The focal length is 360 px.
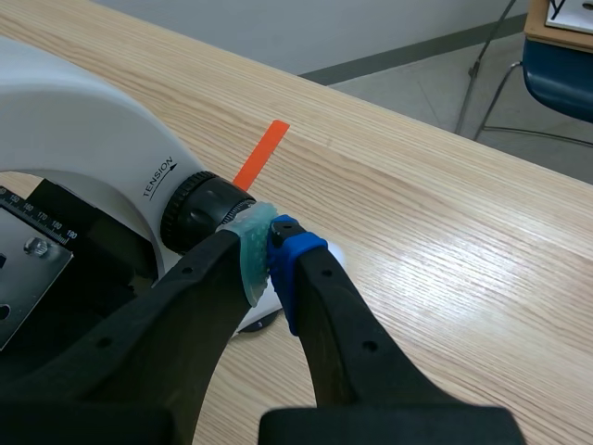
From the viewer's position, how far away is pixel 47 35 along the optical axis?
49.6 centimetres

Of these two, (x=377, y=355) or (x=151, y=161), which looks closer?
(x=377, y=355)

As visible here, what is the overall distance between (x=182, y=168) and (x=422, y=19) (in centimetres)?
129.0

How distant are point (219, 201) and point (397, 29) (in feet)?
4.132

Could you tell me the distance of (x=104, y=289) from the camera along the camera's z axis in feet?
0.591

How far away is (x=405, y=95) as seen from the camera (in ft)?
4.439

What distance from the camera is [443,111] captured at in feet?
4.336

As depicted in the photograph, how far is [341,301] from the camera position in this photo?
0.079 metres

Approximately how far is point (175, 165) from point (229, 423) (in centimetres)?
22.4

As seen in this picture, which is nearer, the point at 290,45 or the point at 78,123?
the point at 78,123

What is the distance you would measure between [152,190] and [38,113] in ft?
0.238

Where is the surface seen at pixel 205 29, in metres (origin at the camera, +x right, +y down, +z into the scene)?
(-0.263, -0.519, 0.974)

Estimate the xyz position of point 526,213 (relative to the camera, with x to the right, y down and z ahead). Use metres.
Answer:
(0.219, -0.007, 0.350)

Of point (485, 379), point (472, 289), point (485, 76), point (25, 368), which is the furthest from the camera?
point (485, 76)

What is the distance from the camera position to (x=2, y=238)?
0.550 ft

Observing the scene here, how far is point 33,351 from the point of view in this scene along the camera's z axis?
0.158m

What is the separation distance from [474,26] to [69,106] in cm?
153.5

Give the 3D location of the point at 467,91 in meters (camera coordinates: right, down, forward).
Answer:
(0.614, -0.481, 1.338)

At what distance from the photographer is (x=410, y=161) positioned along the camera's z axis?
15.04 inches

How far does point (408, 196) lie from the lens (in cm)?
36.8

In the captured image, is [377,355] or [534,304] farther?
[534,304]

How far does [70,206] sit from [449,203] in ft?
1.048

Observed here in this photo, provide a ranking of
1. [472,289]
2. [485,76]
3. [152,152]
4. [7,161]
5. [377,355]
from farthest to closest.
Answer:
[485,76], [472,289], [152,152], [7,161], [377,355]
